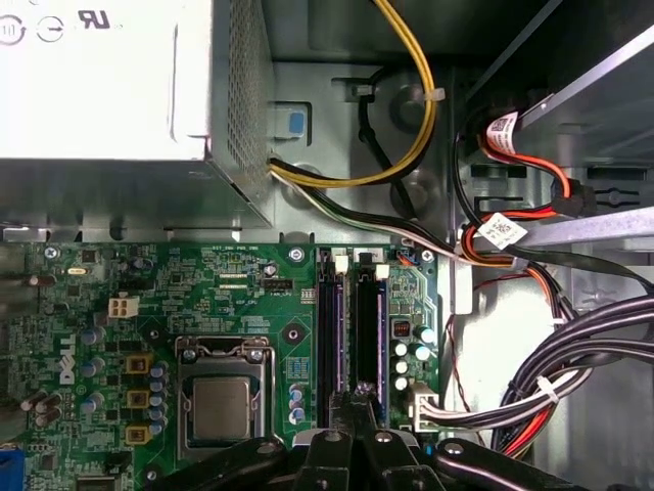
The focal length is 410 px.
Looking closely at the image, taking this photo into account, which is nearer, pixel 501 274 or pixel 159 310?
pixel 159 310

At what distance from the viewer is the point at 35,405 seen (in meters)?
0.211

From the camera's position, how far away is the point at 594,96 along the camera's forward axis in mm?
139

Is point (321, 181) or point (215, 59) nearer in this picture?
point (215, 59)

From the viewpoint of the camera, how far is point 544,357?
0.179 metres

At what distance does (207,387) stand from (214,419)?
0.017 m

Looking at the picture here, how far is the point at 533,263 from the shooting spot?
0.204 meters

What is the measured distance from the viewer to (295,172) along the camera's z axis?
0.207m

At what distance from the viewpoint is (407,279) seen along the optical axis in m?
0.225

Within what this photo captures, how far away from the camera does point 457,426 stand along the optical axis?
0.609ft

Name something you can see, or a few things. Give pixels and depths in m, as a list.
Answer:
- silver power supply [112,82]: 0.082 m
- CPU socket [223,405]: 0.212 m

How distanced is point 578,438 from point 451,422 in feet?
0.386

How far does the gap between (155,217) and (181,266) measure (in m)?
0.047

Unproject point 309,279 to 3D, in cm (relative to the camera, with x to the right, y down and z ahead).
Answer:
(-0.9, 1.6, 22.4)

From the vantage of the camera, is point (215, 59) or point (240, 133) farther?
point (240, 133)

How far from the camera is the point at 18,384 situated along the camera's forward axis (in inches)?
8.46

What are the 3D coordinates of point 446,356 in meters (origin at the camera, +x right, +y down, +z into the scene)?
(0.070, 0.061, 0.234)

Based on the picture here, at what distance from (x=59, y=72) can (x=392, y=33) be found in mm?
170
